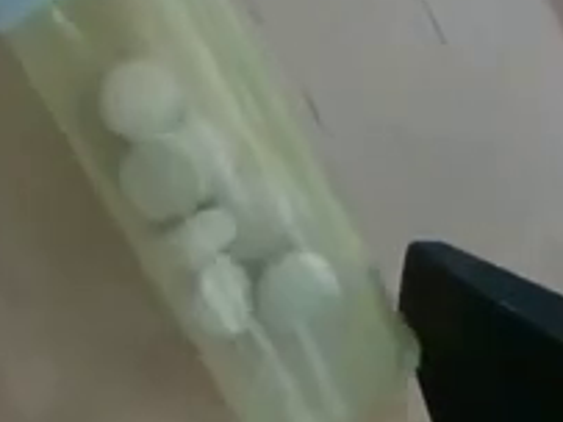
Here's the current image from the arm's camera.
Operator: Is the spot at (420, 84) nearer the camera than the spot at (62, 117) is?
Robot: nope
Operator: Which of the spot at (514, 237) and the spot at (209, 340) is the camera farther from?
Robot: The spot at (514, 237), it's more distant.
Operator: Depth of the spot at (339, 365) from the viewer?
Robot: Roughly 10.3 centimetres.
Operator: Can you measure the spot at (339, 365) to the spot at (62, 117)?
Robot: The distance is about 4.0 centimetres.
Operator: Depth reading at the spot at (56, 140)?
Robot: I'd say 10.5 centimetres.
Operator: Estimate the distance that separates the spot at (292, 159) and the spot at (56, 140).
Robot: About 2.8 centimetres apart.
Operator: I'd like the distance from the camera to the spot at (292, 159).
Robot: 10.3 centimetres, roughly.
